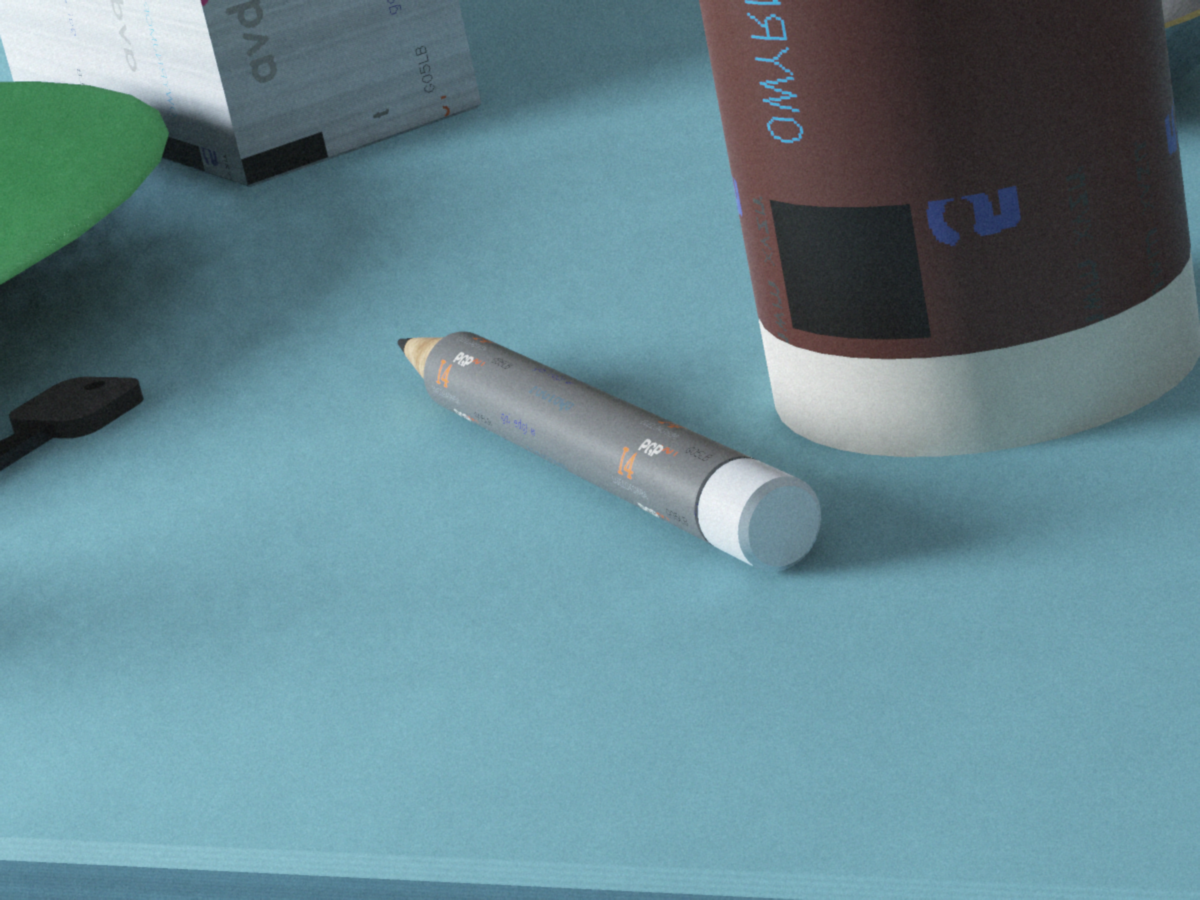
The distance from the camera to the marker @ x=623, y=449 comes out to 36.7 cm.
The distance from the camera to the point at x=950, y=681 comes out to 30.9 cm.
The distance from the camera to the key @ x=68, y=413 comes out to 45.3 cm.
The distance from the camera to the point at x=821, y=278 comes out to 36.9 cm.
The distance from the camera to the point at x=471, y=2 comes out to 72.0 cm.
